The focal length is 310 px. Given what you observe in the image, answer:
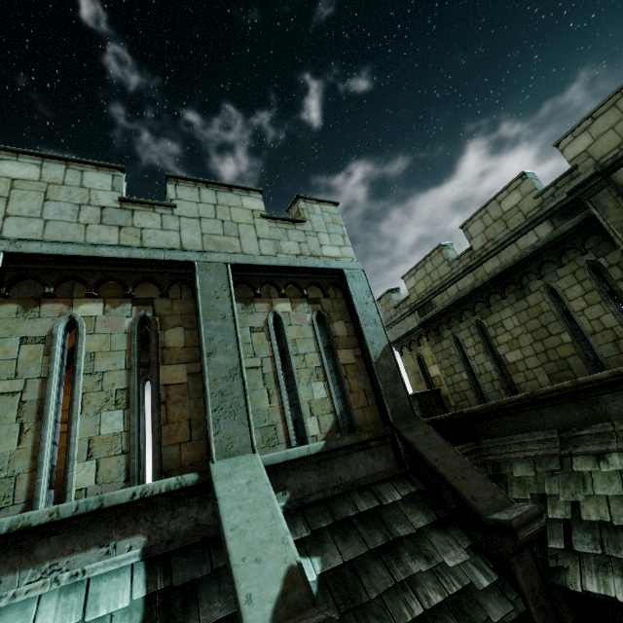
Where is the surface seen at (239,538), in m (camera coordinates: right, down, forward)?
(-0.78, 2.48, 3.40)

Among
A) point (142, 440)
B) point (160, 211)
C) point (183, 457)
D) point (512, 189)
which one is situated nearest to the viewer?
point (183, 457)

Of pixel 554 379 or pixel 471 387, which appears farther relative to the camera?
pixel 471 387

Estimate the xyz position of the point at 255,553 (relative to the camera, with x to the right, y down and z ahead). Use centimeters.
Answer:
(-59, 255, 329)

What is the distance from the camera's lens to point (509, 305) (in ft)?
29.3

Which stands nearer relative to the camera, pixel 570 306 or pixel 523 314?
pixel 570 306

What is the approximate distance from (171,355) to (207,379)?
75cm

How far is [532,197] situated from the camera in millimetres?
8094

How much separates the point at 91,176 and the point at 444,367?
1110 centimetres

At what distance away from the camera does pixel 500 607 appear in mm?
3725

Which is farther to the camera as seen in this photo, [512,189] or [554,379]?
[512,189]

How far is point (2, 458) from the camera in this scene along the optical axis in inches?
144

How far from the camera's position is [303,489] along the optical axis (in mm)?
4789

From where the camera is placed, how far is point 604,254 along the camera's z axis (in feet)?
23.2

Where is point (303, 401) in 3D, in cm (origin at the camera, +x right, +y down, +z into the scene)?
(-15, 159, 549)

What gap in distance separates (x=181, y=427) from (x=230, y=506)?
1390 millimetres

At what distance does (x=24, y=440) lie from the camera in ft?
12.5

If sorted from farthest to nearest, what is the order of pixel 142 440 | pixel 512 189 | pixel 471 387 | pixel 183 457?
pixel 471 387 → pixel 512 189 → pixel 142 440 → pixel 183 457

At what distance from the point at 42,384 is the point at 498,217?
1081 centimetres

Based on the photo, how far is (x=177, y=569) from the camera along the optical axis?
11.7ft

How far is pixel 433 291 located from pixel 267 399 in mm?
7843

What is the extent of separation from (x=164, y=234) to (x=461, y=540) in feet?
22.4

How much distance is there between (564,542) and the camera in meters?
4.15
